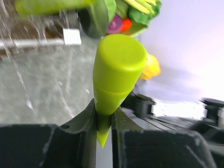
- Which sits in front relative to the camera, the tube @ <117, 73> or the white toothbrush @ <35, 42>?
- the tube
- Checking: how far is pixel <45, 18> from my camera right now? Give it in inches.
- approximately 7.9in
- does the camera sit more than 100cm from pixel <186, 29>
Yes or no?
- no
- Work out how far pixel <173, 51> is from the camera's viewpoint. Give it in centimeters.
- approximately 67.7cm
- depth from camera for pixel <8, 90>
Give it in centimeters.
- approximately 26.3cm
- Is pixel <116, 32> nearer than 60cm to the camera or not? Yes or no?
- yes
